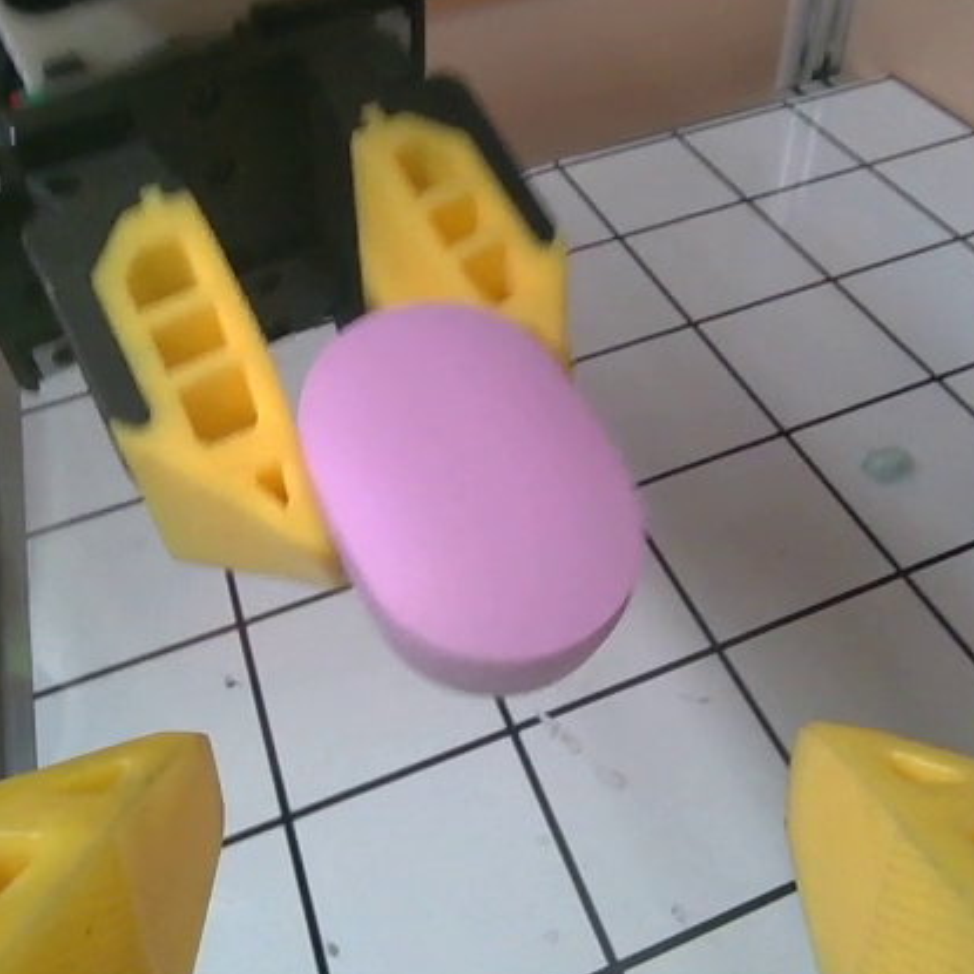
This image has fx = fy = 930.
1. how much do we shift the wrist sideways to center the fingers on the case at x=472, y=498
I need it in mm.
4 to the left
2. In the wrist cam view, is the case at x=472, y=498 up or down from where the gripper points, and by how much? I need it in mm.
11 up
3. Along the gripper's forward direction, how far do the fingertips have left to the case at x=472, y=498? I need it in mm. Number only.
37
